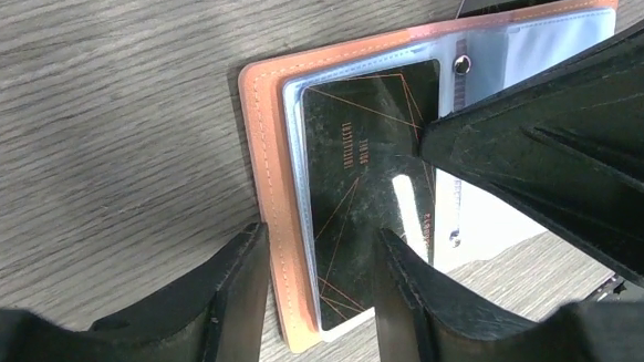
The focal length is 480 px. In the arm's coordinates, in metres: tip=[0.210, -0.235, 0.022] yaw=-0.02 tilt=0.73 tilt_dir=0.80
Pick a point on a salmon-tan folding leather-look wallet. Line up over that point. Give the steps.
Salmon-tan folding leather-look wallet: pixel (266, 74)
Spot straight below the gripper: (304, 225)
Offset right in the picture ≈ -0.012 m
Offset up in the picture ≈ 0.049 m
Picture right, in the arm's axes = (cos(yaw), sin(yaw)) = (cos(-0.02), sin(-0.02)) = (1.000, -0.020)
Picture up, in the arm's axes = (-sin(yaw), cos(yaw)) = (0.020, 1.000)
Move = offset right · picture right + offset up · picture up = -0.012 · (1.000, -0.020) + 0.049 · (0.020, 1.000) = (-0.011, 0.049) m
Goal = tip + move = (0.210, -0.235) + (-0.011, 0.049) = (0.199, -0.186) m
Distance to move = √((-0.011)² + 0.049²) = 0.050 m
Already lined up (within 0.02 m)? 0.050 ≥ 0.02, so no
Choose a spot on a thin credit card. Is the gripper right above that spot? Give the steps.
Thin credit card: pixel (370, 112)
Spot straight below the gripper: (304, 225)
Offset right in the picture ≈ 0.022 m
Offset up in the picture ≈ 0.034 m
Picture right, in the arm's axes = (cos(yaw), sin(yaw)) = (cos(-0.02), sin(-0.02)) = (1.000, -0.020)
Picture up, in the arm's axes = (-sin(yaw), cos(yaw)) = (0.020, 1.000)
Move = offset right · picture right + offset up · picture up = 0.022 · (1.000, -0.020) + 0.034 · (0.020, 1.000) = (0.023, 0.034) m
Goal = tip + move = (0.210, -0.235) + (0.023, 0.034) = (0.233, -0.201) m
Distance to move = √(0.023² + 0.034²) = 0.041 m
Lined up (within 0.02 m)? 0.041 ≥ 0.02, so no
